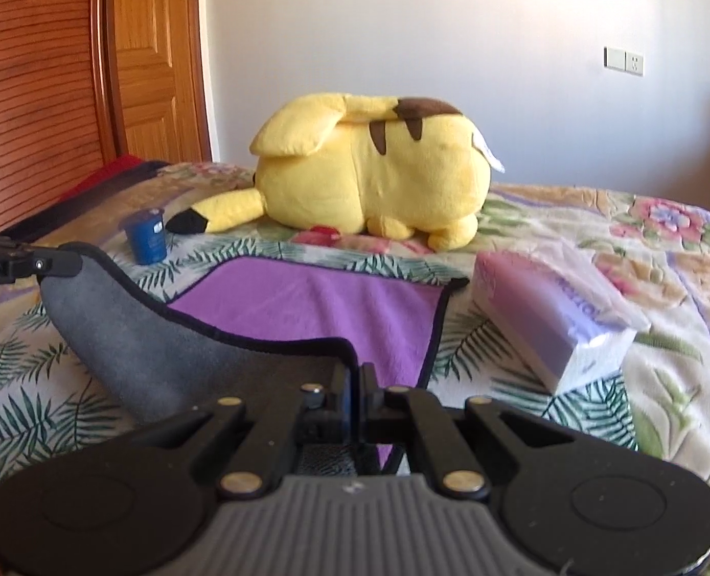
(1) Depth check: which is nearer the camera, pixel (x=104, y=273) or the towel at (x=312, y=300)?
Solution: Pixel (x=104, y=273) is closer to the camera.
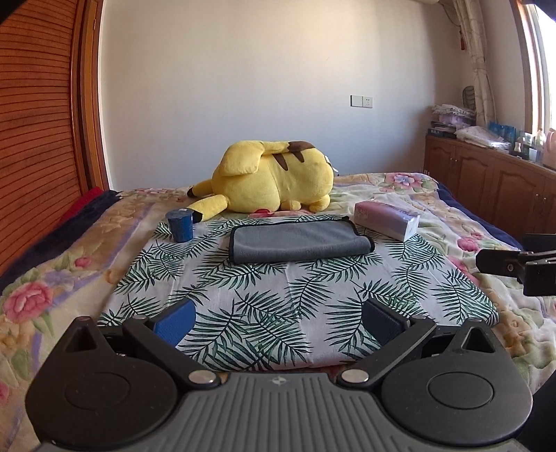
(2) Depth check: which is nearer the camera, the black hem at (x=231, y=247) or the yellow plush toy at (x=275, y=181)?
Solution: The black hem is closer to the camera.
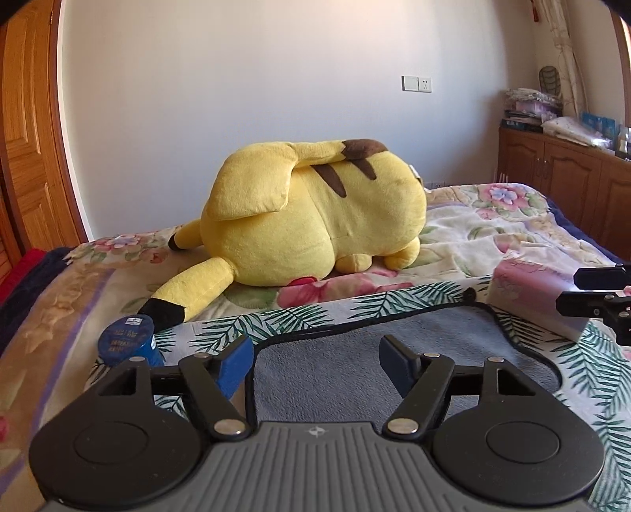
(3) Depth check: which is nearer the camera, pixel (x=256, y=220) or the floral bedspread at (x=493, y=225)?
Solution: Pixel (x=256, y=220) is closer to the camera.
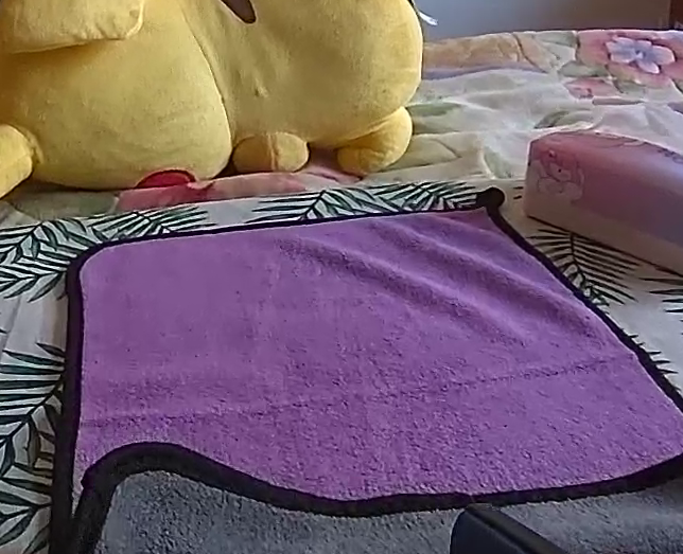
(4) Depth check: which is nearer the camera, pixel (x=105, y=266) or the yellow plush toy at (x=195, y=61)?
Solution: Pixel (x=105, y=266) is closer to the camera.
